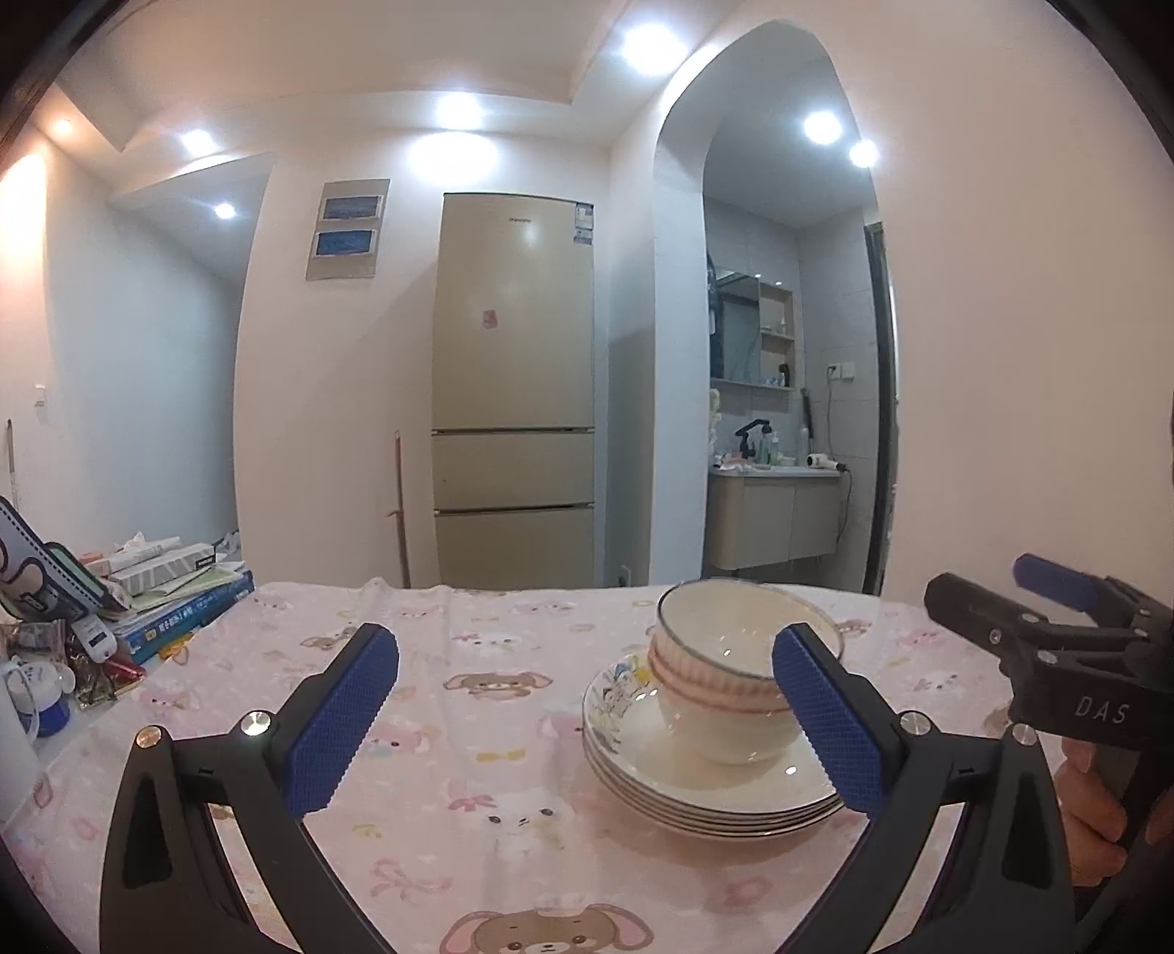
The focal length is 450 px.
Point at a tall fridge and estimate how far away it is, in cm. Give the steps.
Position in the image: (515, 310)
Edge pixels: (433, 391), (593, 391)
Apparent span = 593 - 433 = 160 px
Physical span ≈ 51.1 cm
Distance = focal length * physical span / apparent span = 450 * 51.1 / 160 = 143.7 cm
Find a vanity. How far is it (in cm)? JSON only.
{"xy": [764, 514], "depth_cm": 181.3}
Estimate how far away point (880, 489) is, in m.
1.935
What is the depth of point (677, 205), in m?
1.520
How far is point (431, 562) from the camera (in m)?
1.637
